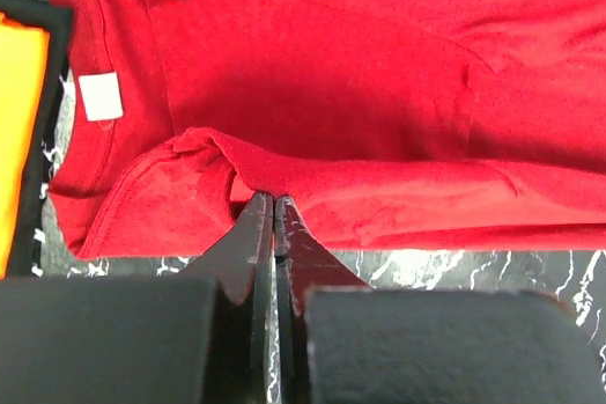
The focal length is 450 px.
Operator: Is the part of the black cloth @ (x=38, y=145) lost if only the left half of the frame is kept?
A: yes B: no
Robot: B
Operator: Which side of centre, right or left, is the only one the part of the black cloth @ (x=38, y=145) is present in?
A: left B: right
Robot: A
